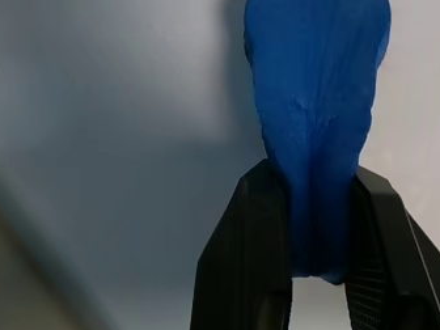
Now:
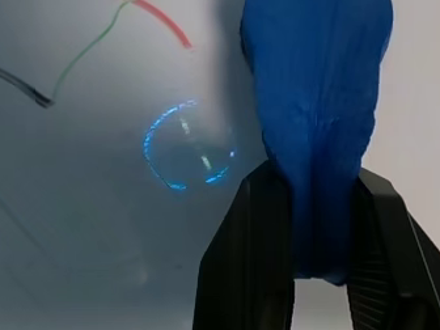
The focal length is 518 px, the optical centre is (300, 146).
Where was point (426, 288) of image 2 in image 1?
on the gripper
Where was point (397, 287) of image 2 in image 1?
on the gripper
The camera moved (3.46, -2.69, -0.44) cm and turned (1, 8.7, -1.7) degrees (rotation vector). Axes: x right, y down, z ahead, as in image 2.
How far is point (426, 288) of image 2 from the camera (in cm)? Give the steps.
Match in image 1: it moves with the camera, so can't triangulate
Depth by eye: about 8.6 cm
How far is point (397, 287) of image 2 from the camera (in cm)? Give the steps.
Match in image 1: it moves with the camera, so can't triangulate
Depth by eye: about 8.4 cm
